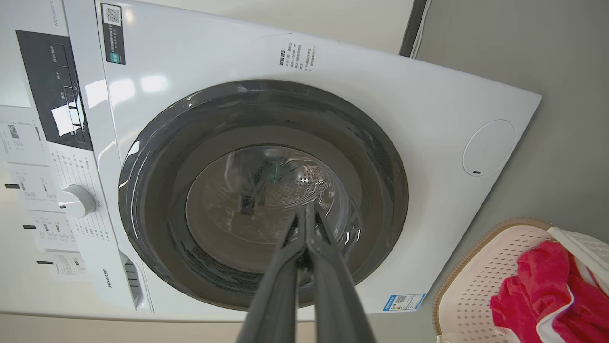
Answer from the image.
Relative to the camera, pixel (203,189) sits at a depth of 0.419 m.
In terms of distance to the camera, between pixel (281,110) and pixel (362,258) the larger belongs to pixel (362,258).
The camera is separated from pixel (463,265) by 0.423 m.
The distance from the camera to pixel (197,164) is 0.363 m.
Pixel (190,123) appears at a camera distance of 0.313 m.
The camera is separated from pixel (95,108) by 0.333 m.
